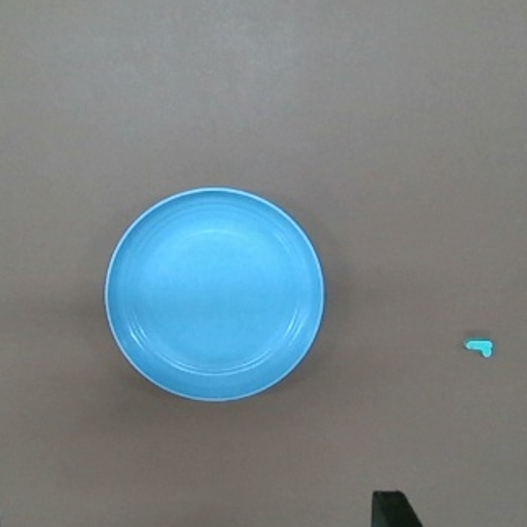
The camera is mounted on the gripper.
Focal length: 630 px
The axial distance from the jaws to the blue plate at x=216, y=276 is 427 millimeters.
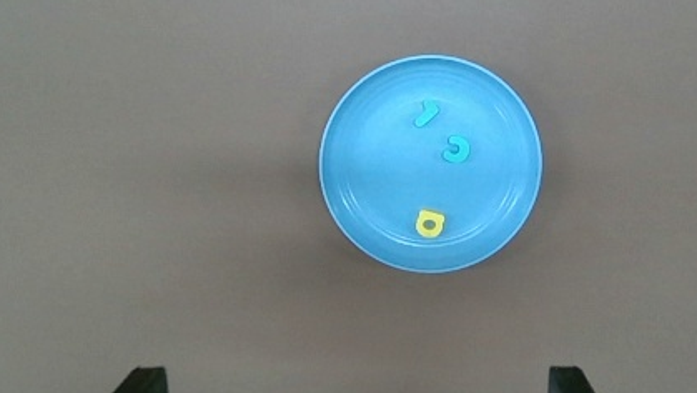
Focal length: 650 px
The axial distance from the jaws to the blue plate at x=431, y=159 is 429 millimeters.
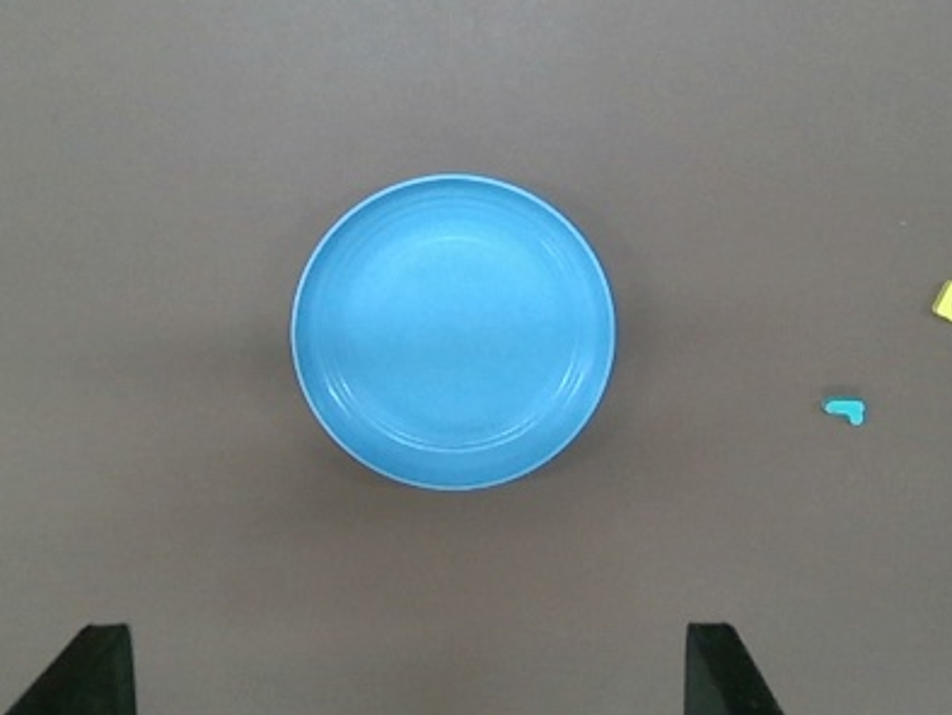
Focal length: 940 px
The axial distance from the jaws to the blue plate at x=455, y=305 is 427 millimeters.
